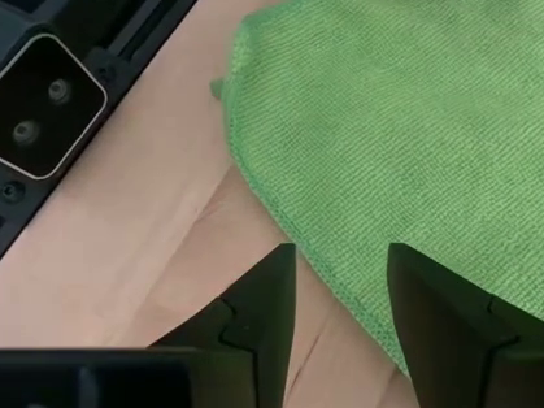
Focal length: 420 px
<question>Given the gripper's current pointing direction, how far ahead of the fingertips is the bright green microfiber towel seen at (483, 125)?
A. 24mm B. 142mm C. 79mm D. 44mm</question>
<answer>C</answer>
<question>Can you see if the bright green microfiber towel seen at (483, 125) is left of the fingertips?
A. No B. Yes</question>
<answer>A</answer>
